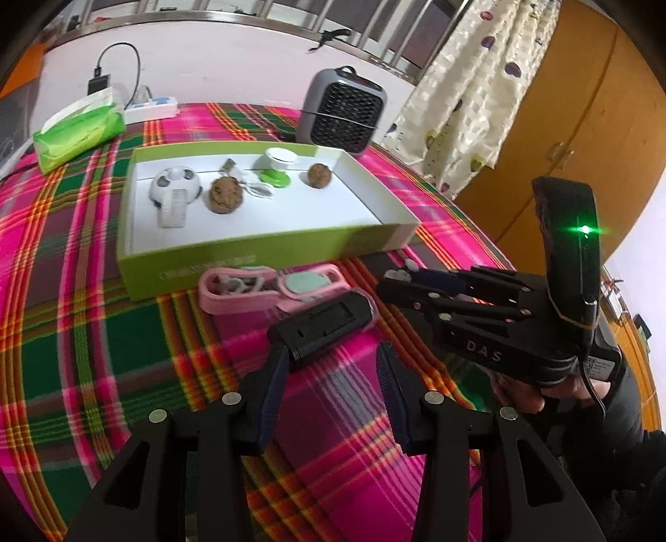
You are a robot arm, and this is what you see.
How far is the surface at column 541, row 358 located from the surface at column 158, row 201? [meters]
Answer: Close to 0.268 m.
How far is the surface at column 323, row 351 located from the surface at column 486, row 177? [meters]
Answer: Close to 1.080 m.
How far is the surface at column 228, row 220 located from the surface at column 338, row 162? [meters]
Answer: Close to 0.176 m.
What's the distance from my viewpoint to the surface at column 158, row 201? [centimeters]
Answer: 16.2 cm from the camera.
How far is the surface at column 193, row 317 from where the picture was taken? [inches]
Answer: It's 5.1 in away.
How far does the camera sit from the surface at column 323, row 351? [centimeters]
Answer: Approximately 13.4 cm.
